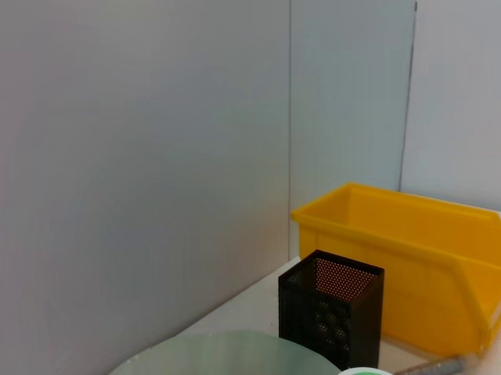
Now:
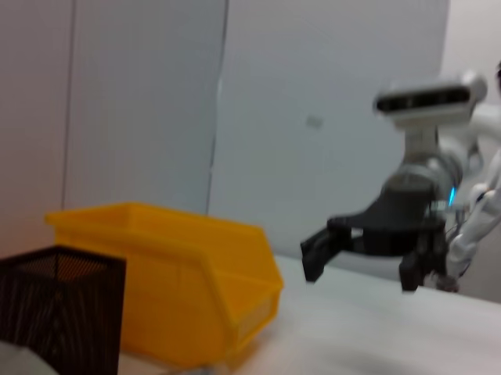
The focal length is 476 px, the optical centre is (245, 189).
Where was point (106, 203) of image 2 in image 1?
[319, 179]
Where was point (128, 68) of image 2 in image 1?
[334, 45]
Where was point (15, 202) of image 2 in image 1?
[256, 196]
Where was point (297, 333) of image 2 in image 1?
out of view
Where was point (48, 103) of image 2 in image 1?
[274, 103]
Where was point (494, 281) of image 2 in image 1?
out of view
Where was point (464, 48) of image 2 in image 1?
out of view
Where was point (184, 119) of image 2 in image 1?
[381, 78]
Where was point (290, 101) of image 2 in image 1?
[499, 40]
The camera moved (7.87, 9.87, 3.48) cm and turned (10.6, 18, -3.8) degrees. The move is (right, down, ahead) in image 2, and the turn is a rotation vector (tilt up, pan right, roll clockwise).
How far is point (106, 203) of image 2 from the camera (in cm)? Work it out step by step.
In image 1: (319, 179)
Lens distortion: small
Corrected for the turn = (319, 179) rotated by (-10.6, -18, 3.8) degrees = (165, 268)
Shift in y = 268 − 203 = 65 px
Pixels from centre = 268 − 189 = 79 px
Depth = (focal length × move down − pixels from centre × move ahead) ÷ shift = (476 × 9.87 − 79 × 3.48) ÷ 65 = (4698.12 − 274.92) ÷ 65 = 4423.2 ÷ 65 = 68.0 cm
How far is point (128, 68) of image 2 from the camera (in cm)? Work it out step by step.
In image 1: (334, 45)
Lens distortion: small
Corrected for the turn = (334, 45) rotated by (-10.6, -18, 3.8) degrees = (188, 140)
Shift in y = 140 − 68 = 72 px
Pixels from centre = 140 − 189 = -49 px
Depth = (focal length × move down − pixels from centre × move ahead) ÷ shift = (476 × 9.87 − (-49) × 3.48) ÷ 72 = (4698.12 − (-170.52)) ÷ 72 = 4868.64 ÷ 72 = 67.6 cm
